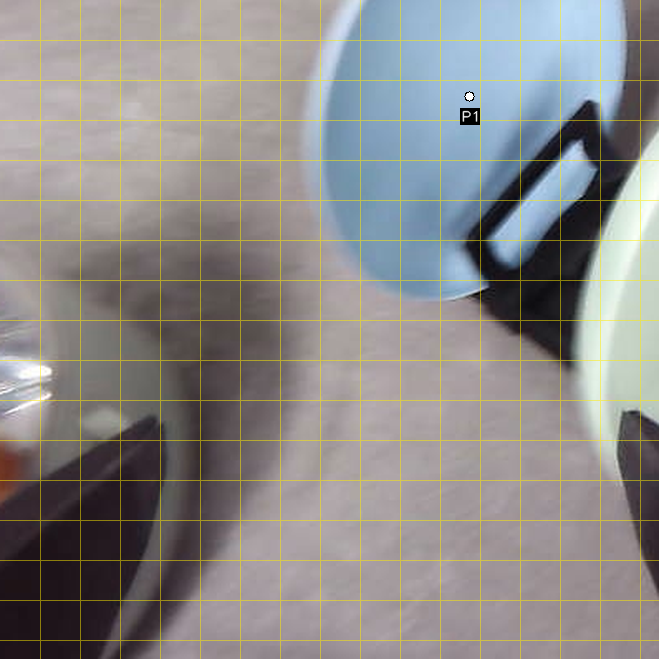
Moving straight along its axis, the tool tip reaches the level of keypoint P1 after 30 cm.
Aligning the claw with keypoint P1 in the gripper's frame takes 4 cm to the right and 1 cm up.
